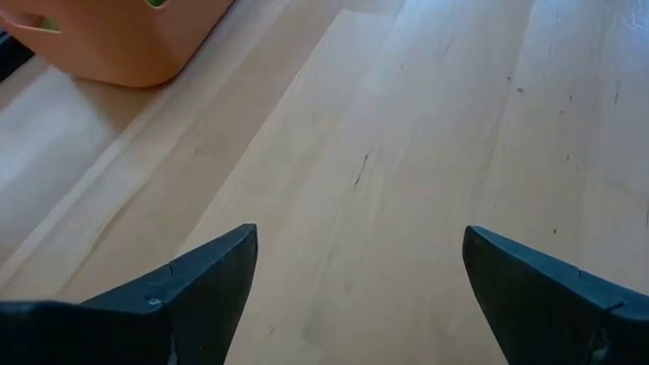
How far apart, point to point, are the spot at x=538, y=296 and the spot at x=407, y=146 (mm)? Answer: About 134 mm.
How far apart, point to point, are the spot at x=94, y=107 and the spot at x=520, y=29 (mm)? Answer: About 320 mm.
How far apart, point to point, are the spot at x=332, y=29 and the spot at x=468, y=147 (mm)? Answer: About 146 mm.
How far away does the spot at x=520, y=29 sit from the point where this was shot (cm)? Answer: Its depth is about 23.7 cm.
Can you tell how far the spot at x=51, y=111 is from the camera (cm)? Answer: The camera is 25.6 cm from the spot at x=51, y=111.
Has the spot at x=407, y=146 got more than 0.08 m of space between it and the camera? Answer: yes
